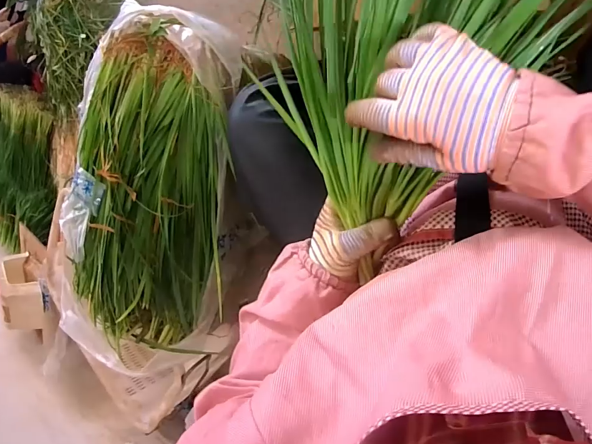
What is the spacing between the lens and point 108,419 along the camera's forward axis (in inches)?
47.55

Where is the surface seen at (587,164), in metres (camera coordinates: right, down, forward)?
(0.170, -0.031, 0.175)

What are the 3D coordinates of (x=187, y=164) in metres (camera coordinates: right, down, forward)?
(-0.170, -0.086, 0.573)

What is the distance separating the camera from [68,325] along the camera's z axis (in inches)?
25.98

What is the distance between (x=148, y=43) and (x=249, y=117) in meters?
0.251

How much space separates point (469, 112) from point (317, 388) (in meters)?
0.191

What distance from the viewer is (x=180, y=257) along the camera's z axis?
633 millimetres

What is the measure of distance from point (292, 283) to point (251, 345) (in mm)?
83

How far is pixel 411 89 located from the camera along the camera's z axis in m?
0.224

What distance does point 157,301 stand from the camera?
0.656m

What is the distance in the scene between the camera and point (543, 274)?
0.196 meters

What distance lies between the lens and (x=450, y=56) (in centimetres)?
21.3

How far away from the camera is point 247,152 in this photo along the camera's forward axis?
19.33 inches

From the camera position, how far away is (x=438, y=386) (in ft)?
0.510

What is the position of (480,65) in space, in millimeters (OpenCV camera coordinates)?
(117, -100, 210)
